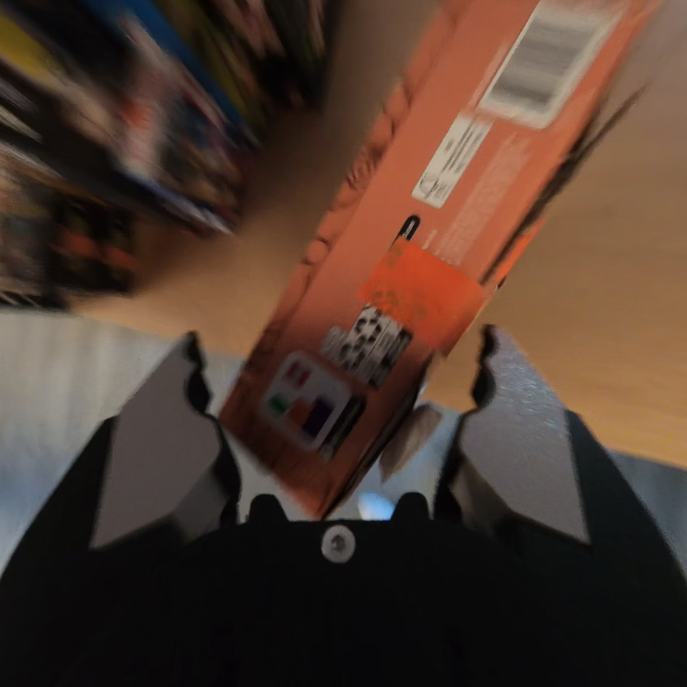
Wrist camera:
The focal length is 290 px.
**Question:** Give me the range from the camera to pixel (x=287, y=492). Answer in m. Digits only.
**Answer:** 0.108

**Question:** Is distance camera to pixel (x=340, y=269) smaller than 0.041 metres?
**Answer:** no

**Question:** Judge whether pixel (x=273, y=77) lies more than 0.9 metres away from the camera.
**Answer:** no

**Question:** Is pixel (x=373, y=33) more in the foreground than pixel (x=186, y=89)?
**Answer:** no

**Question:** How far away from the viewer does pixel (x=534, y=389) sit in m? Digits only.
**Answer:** 0.089

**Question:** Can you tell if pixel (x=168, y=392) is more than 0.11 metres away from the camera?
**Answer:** no

